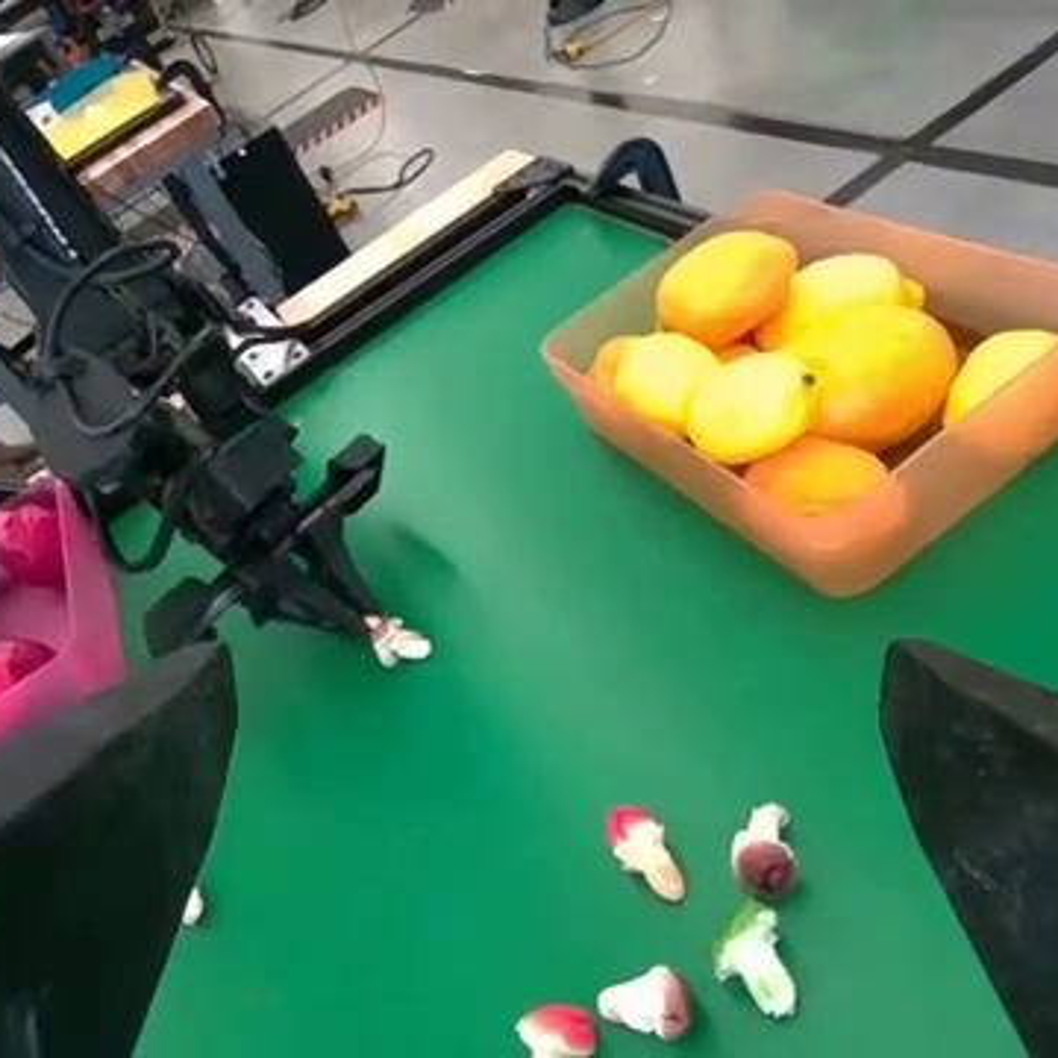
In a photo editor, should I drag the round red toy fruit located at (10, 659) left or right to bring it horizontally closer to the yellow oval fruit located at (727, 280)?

Right

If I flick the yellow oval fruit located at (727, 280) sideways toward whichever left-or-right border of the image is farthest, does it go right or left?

Left

